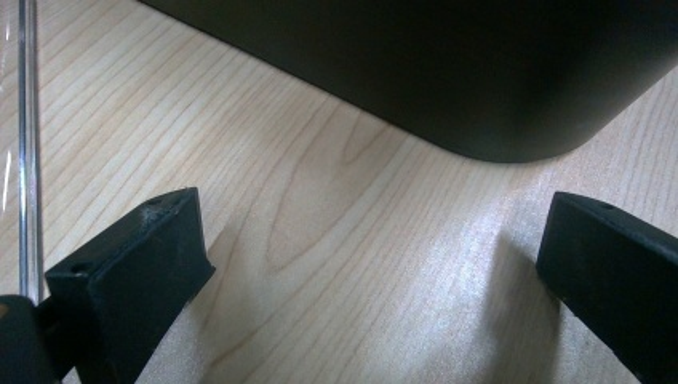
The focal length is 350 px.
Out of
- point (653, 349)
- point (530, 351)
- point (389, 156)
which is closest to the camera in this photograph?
point (653, 349)

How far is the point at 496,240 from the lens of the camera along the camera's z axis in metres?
0.099

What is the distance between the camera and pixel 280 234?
100 millimetres

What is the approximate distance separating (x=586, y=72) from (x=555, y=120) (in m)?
0.017

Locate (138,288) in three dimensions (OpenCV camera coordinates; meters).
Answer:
(-0.036, 0.017, 0.061)

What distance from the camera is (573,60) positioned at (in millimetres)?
69

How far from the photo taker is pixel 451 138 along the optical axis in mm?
104

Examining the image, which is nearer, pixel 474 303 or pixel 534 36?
pixel 534 36

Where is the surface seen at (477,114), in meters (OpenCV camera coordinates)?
(0.036, -0.020, 0.090)

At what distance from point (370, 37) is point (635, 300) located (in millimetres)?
79

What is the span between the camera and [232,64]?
0.415 ft

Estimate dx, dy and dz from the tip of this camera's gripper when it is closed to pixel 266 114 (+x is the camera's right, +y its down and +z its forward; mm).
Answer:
(-34, -34, 4)

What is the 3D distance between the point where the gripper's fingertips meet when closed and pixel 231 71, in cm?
7.1

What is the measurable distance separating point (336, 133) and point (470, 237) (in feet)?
0.172

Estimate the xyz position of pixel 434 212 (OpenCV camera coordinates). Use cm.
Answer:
(2.8, 0.6, 10.3)

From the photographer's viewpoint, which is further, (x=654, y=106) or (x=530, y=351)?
(x=654, y=106)

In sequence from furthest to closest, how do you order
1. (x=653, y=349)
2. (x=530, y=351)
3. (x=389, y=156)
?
(x=389, y=156), (x=530, y=351), (x=653, y=349)

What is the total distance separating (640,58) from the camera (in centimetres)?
6.9

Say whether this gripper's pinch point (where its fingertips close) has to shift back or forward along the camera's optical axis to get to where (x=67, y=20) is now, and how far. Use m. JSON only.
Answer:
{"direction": "forward", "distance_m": 0.023}

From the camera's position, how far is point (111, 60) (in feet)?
0.418

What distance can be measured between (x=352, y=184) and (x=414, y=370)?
53 mm

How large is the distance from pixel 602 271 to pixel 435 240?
39mm

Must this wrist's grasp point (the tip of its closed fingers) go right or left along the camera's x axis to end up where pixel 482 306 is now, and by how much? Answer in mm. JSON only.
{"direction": "right", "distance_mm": 28}

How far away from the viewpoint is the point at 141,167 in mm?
109

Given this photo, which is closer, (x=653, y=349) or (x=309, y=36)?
(x=653, y=349)

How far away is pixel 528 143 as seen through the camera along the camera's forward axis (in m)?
0.097

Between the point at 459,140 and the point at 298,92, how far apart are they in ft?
0.186
